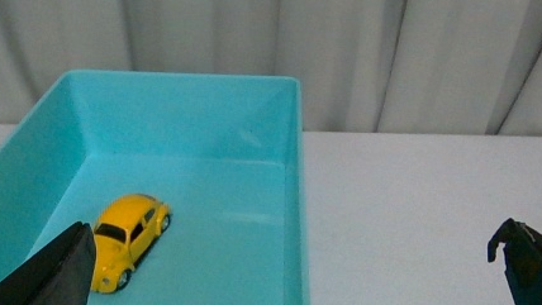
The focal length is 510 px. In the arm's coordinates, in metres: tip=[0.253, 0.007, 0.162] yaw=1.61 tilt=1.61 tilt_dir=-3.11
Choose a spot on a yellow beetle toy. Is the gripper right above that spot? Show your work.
Yellow beetle toy: pixel (128, 242)
Spot straight below the gripper: below the picture
Offset right in the picture ~ -0.090 m
Offset up in the picture ~ 0.214 m
Picture right, in the arm's axes = (cos(yaw), sin(yaw)) = (cos(1.61), sin(1.61)) = (-0.039, 0.999)
Picture up, in the arm's axes = (-sin(yaw), cos(yaw)) = (-0.999, -0.039)
Move = offset right * picture right + offset up * picture up = -0.090 * (-0.039, 0.999) + 0.214 * (-0.999, -0.039) = (-0.210, -0.098) m
New position = tip + move = (0.253, 0.007) + (-0.210, -0.098) = (0.043, -0.091) m
Length of the move = sqrt((-0.210)**2 + (-0.098)**2) = 0.232 m
Lined up (within 0.02 m)? 0.232 >= 0.02, so no
